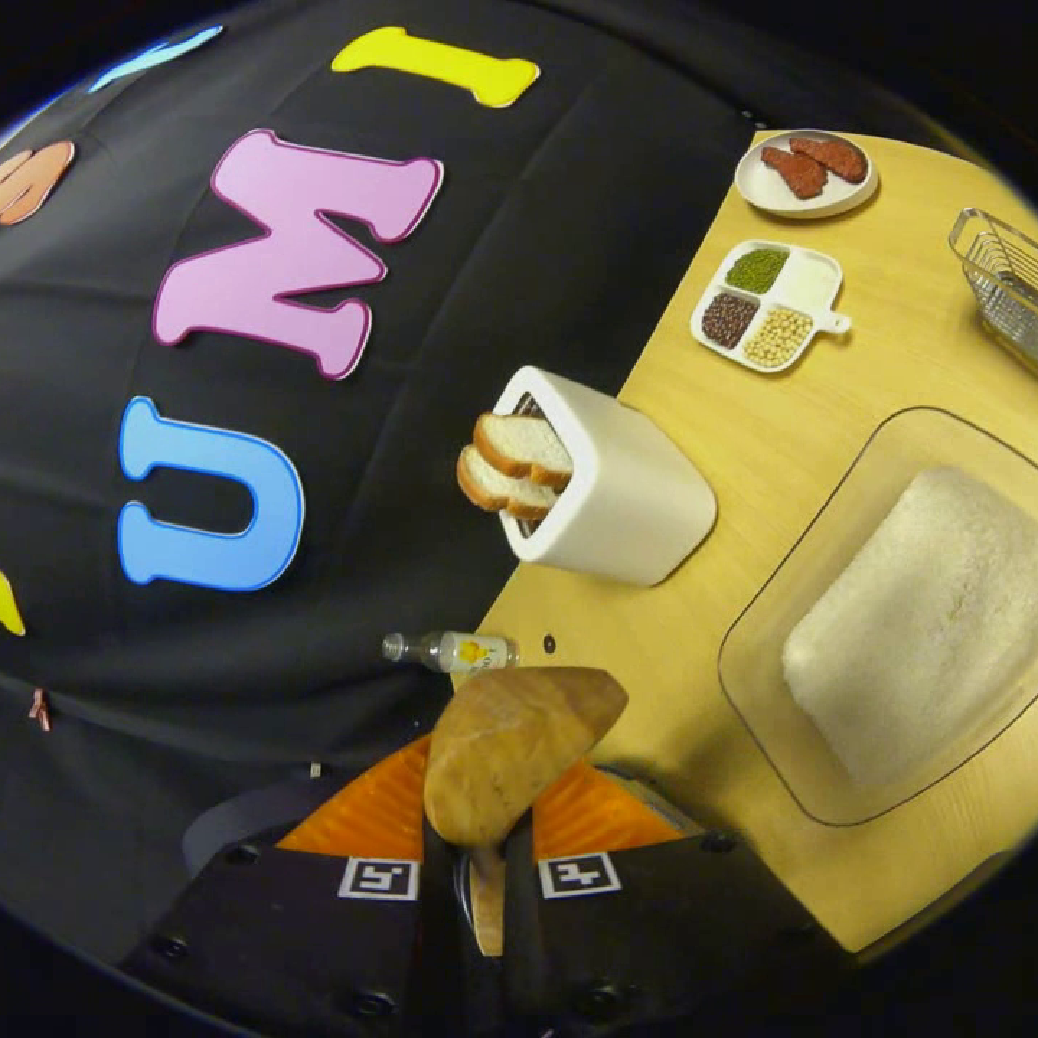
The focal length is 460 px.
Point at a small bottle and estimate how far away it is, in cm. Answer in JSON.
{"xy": [451, 650], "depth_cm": 62.5}
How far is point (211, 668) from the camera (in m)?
0.801
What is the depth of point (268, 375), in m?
0.529
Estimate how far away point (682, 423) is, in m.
0.458
